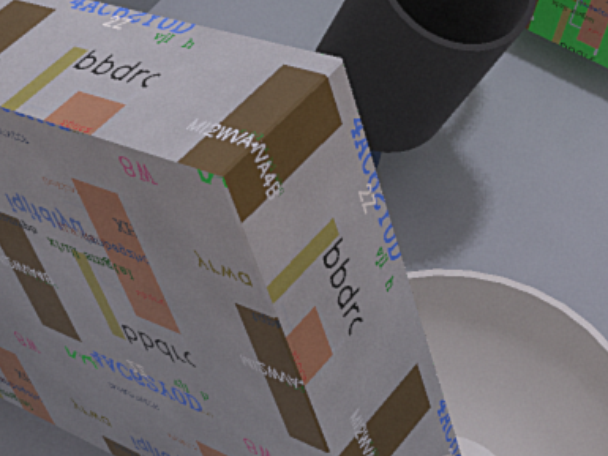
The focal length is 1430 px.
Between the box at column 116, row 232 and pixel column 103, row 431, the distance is 14.8 cm.
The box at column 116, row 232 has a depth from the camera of 43.0 cm.
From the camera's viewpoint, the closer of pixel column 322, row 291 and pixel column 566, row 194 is pixel column 322, row 291.
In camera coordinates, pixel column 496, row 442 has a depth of 61.7 cm.
